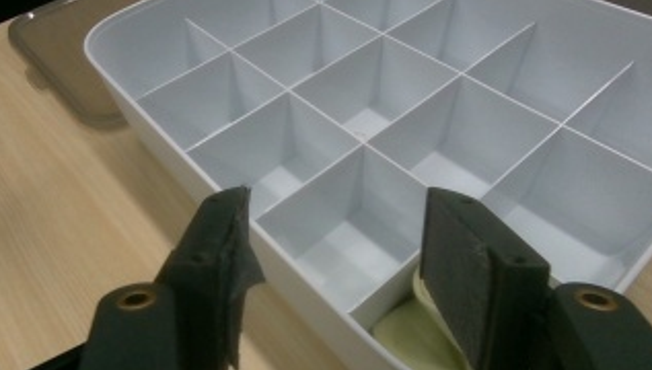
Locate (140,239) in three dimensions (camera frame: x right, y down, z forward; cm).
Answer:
(-11.5, 3.4, 26.9)

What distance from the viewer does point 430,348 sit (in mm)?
200

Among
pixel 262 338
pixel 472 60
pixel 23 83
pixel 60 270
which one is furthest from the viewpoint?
pixel 23 83

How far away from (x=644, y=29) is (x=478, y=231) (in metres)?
0.244

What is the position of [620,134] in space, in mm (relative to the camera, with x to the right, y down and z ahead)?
(185, -32, 294)

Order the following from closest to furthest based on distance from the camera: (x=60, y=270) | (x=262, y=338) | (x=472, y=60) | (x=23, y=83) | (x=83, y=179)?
(x=262, y=338) → (x=60, y=270) → (x=83, y=179) → (x=472, y=60) → (x=23, y=83)

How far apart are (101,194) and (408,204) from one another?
203mm

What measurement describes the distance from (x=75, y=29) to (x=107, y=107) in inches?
5.46

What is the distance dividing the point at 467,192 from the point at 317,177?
0.353ft

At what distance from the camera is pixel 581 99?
0.299m

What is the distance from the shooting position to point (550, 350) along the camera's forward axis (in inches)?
2.73

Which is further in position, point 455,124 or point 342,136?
point 455,124

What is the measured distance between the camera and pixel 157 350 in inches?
2.17

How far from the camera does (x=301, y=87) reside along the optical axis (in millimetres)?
274

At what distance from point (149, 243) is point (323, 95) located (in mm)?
145

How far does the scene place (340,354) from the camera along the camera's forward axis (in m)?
0.204

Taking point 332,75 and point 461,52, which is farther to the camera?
point 461,52

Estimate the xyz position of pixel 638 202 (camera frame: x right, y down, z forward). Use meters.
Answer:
(0.153, 0.009, 0.229)

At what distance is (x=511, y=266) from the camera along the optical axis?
0.234ft

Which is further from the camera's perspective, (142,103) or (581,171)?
(142,103)

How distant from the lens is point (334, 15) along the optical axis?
0.318m

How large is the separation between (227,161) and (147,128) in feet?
0.162

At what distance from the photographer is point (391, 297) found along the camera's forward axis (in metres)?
0.200
